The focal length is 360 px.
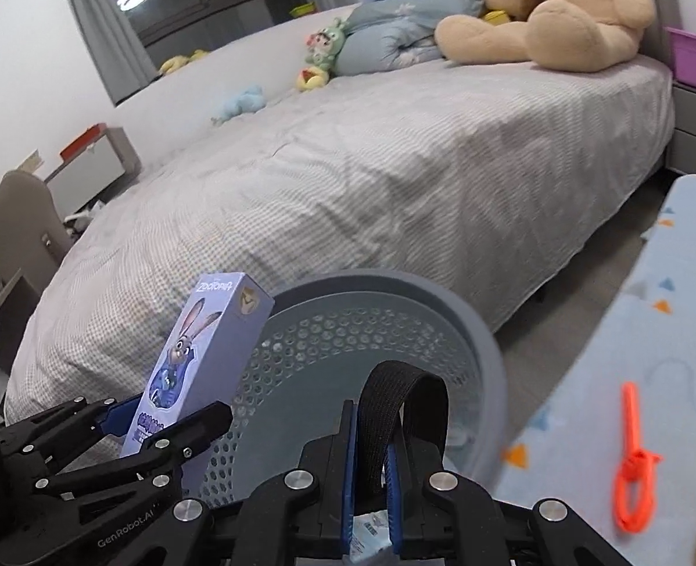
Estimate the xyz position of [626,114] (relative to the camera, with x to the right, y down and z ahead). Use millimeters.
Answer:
(637, -425, 578)

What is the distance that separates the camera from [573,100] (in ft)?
1.663

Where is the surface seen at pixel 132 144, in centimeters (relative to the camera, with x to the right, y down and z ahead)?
(-104.0, -69.2, 140.1)

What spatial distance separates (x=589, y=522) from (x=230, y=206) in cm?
47.7

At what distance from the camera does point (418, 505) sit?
0.066 meters

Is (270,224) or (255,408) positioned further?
(270,224)

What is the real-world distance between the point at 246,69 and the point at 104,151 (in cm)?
82.5

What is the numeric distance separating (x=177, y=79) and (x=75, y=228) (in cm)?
86.2

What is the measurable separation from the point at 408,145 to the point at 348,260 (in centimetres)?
17.1

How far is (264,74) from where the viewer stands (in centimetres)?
154.0

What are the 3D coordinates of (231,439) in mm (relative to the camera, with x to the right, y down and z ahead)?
(-115, 148, 309)

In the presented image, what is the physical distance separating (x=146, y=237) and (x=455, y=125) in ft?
1.544

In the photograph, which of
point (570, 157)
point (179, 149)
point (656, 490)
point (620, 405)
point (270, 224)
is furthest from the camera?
point (179, 149)

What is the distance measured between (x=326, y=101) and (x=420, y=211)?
25.69 inches

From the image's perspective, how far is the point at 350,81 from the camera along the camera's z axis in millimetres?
1196

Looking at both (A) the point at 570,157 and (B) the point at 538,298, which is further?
(B) the point at 538,298

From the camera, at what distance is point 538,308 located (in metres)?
0.759

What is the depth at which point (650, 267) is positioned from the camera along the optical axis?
0.736ft

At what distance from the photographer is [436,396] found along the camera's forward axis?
130 millimetres

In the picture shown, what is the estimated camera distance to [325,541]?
0.058m

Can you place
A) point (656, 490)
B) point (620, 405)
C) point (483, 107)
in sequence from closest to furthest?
point (656, 490) < point (620, 405) < point (483, 107)

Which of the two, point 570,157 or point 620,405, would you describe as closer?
point 620,405

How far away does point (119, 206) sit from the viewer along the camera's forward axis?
0.932 meters
